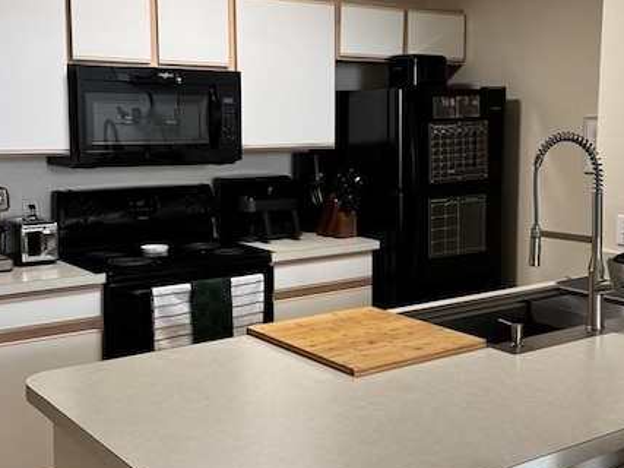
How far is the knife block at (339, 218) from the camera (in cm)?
428.1
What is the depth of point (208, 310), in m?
3.582
